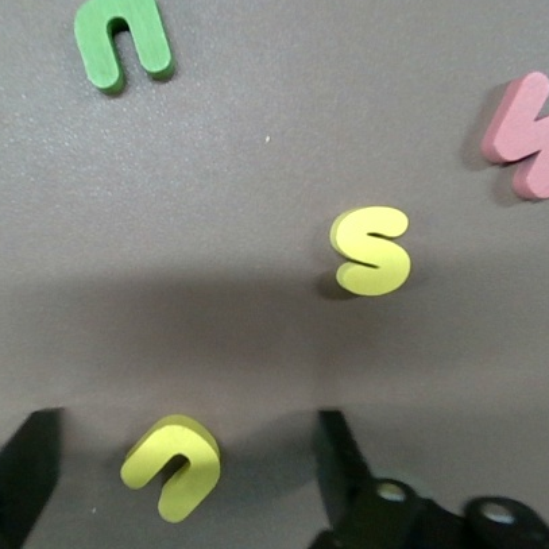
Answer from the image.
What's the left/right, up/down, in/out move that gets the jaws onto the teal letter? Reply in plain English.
1.9 centimetres left, 12.2 centimetres up and 1.5 centimetres back in the gripper frame.
